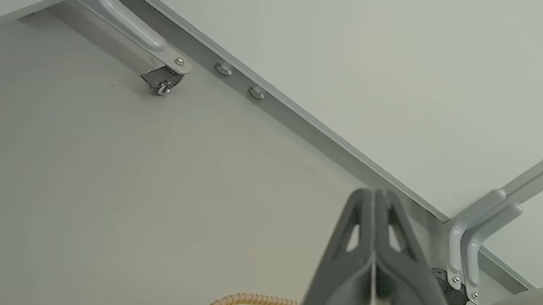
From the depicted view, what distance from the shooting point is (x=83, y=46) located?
0.788 m

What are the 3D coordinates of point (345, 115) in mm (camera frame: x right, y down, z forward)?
(164, -83, 871)

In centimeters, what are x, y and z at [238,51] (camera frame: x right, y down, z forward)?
(-6.1, -20.8, 86.1)

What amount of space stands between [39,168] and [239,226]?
0.966 ft

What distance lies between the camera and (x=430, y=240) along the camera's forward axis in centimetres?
96.4

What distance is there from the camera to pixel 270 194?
793mm

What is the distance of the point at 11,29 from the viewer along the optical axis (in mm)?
731

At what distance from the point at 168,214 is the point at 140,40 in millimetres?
309

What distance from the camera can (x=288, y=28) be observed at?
2.625 ft

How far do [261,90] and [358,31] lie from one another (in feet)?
0.900

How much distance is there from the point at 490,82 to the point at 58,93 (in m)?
0.761

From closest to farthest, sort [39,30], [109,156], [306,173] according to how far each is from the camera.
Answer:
[109,156] → [39,30] → [306,173]

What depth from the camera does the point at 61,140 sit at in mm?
651

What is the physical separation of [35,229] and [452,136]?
750mm

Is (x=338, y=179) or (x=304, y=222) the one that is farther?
(x=338, y=179)

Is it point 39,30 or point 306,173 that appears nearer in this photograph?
point 39,30

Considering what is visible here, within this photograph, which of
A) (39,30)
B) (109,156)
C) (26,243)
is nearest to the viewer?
(26,243)

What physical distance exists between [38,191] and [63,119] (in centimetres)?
13.5

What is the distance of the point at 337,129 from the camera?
896mm

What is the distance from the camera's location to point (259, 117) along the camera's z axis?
925 millimetres

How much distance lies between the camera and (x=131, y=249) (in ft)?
1.946

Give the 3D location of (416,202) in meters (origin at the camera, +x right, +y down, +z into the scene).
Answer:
(0.366, 0.124, 0.950)

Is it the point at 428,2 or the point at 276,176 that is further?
the point at 276,176
